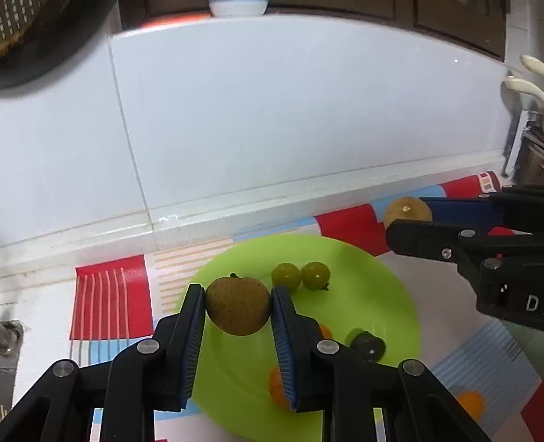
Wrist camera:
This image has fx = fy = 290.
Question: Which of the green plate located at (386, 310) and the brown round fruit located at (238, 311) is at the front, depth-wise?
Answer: The brown round fruit.

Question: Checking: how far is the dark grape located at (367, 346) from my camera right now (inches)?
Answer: 7.9 inches.

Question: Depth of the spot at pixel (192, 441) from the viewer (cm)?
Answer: 16.1 centimeters.

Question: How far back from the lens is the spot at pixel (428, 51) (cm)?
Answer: 29.0 centimeters.

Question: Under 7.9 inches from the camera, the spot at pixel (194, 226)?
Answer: No.

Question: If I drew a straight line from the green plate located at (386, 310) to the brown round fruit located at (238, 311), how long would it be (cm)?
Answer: 19.3 centimeters.

